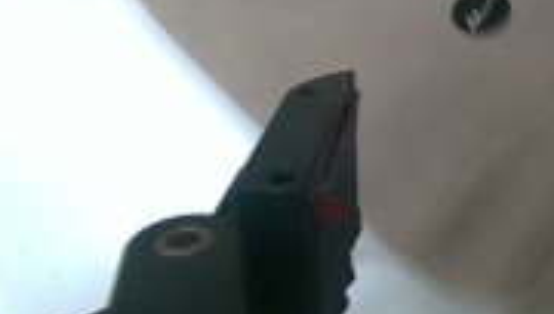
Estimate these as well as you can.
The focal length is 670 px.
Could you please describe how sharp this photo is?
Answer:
Blurry and low in detail.
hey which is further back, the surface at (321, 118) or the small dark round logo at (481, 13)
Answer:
The small dark round logo at (481, 13) is the farther one.
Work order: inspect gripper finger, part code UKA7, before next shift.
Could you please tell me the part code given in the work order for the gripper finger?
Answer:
The part code given is UKA7.
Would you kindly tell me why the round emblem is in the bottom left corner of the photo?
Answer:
The round emblem is actually near the top right corner, not the bottom left.
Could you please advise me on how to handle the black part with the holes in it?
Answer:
Please hold it by its solid sides and avoid knocking it against hard surfaces.
